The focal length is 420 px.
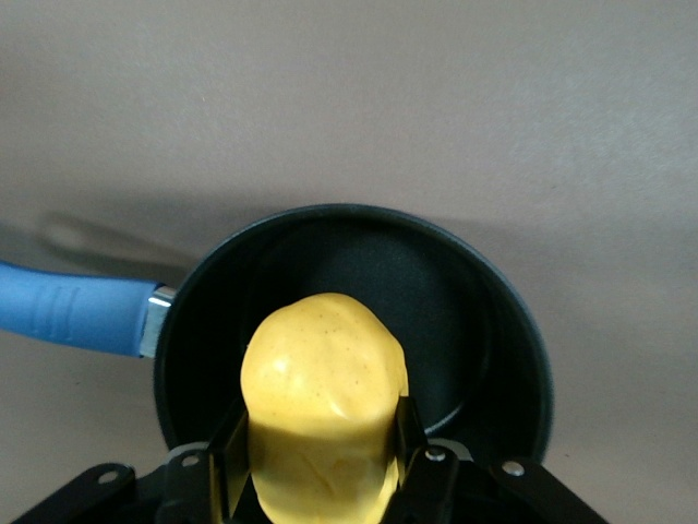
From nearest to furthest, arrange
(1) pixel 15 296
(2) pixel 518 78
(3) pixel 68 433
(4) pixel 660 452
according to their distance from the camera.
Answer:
(1) pixel 15 296
(2) pixel 518 78
(4) pixel 660 452
(3) pixel 68 433

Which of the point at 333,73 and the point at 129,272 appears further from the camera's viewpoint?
the point at 129,272

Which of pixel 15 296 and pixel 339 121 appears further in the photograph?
pixel 339 121

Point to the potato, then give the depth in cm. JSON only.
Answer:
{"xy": [324, 409], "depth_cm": 12.8}

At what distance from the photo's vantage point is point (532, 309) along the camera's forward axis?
23.6cm

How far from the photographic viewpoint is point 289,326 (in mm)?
137

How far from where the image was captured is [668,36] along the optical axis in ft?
0.68

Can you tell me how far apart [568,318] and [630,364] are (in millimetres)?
46

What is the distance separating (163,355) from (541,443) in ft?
0.54

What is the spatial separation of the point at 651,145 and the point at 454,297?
0.422ft

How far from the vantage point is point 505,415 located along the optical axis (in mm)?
216

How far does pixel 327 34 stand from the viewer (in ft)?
0.74

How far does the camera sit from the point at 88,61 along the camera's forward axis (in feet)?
0.80

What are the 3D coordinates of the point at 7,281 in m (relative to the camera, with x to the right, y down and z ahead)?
(-0.157, 0.008, 0.190)

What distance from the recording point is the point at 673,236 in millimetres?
224

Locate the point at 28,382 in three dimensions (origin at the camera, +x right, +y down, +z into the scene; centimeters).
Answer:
(-22.8, 8.4, 29.6)

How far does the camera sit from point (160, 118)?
245 millimetres

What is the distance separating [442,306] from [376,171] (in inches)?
3.30
